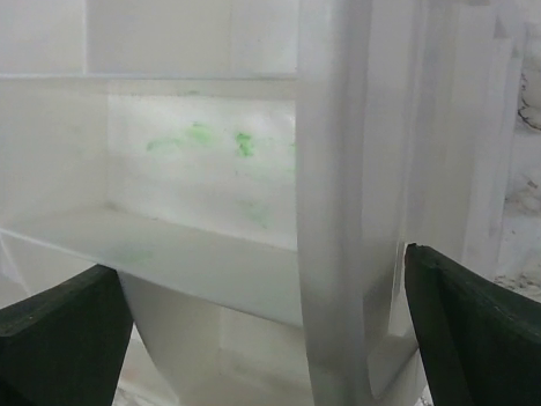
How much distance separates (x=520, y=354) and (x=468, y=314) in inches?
0.85

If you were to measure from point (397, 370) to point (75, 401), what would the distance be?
8.6 centimetres

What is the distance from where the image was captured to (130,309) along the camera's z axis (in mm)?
136

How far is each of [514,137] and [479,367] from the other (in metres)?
0.236

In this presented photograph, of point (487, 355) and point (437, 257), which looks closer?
point (487, 355)

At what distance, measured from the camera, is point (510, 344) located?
7.6cm

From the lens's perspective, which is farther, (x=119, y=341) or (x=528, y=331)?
(x=119, y=341)

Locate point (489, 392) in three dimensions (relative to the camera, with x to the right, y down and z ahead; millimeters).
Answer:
(42, 37, 85)

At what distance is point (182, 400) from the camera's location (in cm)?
15.4

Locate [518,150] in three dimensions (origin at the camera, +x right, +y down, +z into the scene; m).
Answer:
(0.160, -0.034, 0.283)

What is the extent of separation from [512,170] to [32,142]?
0.922ft

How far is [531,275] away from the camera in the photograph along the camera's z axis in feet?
0.947

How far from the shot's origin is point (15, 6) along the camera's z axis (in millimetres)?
210

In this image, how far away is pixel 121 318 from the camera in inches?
5.15

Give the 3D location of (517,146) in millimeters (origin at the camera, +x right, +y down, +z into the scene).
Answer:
(159, -37, 283)

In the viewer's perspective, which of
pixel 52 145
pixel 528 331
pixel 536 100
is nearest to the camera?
pixel 528 331

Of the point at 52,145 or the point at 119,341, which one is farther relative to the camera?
the point at 52,145

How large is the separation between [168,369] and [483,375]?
102 millimetres

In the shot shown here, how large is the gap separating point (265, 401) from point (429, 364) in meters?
0.055

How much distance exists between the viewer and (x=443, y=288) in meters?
0.111

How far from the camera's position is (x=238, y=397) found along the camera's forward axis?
15.1cm

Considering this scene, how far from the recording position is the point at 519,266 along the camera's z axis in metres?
0.292

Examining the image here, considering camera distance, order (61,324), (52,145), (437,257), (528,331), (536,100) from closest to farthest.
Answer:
(528,331) < (61,324) < (437,257) < (52,145) < (536,100)
